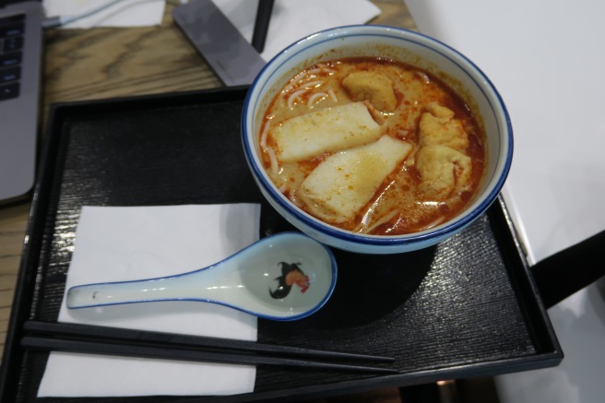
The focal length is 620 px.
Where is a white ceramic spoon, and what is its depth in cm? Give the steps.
Position in the image: (237, 280)
Edges: (67, 299), (335, 271)
Apparent size = sqrt((335 - 67)**2 + (299 - 271)**2) = 269 px
Actual size ~ 17.0 cm
Depth = focal length * actual size / apparent size = 620 * 17.0 / 269 = 39.2 cm
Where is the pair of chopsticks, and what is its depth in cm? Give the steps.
Position in the image: (184, 349)
Edges: (27, 335), (397, 371)
Apparent size = sqrt((397 - 27)**2 + (371 - 335)**2) = 372 px
Actual size ~ 22.3 cm
Depth = focal length * actual size / apparent size = 620 * 22.3 / 372 = 37.2 cm
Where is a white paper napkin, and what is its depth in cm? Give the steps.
Position in the image: (147, 259)
Edges: (106, 396), (198, 206)
Apparent size = sqrt((198 - 106)**2 + (396 - 206)**2) = 211 px
Actual size ~ 13.7 cm
Depth = focal length * actual size / apparent size = 620 * 13.7 / 211 = 40.3 cm
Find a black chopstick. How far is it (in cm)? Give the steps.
Position in the image: (182, 355)
Edges: (21, 341), (397, 372)
Apparent size = sqrt((397 - 21)**2 + (372 - 341)**2) = 377 px
Actual size ~ 22.4 cm
Depth = focal length * actual size / apparent size = 620 * 22.4 / 377 = 36.8 cm
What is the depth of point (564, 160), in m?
0.484
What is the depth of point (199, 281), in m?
0.391
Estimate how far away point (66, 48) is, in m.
0.532
